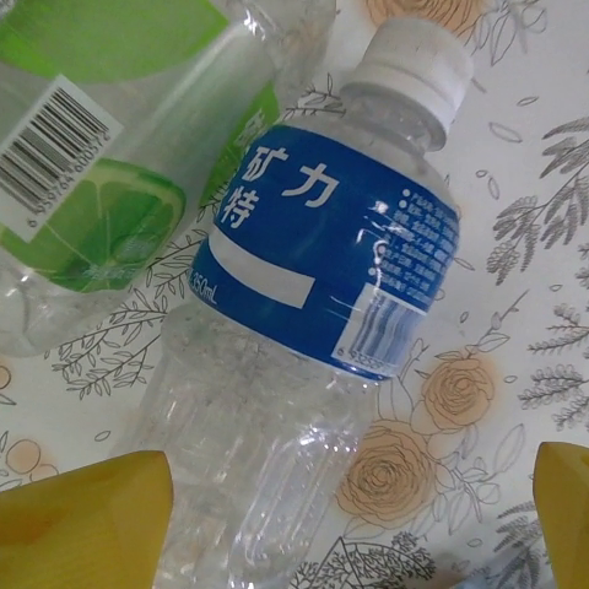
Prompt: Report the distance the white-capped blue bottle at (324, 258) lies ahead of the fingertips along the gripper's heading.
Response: ~2.9 cm.

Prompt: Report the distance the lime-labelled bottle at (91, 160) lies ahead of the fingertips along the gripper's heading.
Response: ~3.8 cm.

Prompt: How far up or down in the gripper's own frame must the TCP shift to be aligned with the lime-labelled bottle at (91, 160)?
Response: Up 5.3 cm.

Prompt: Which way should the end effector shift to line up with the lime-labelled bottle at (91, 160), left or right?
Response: Left.

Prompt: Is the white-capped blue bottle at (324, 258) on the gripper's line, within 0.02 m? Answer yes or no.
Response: No.

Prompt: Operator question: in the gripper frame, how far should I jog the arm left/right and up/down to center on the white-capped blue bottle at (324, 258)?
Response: Left 0.5 cm, up 3.3 cm.

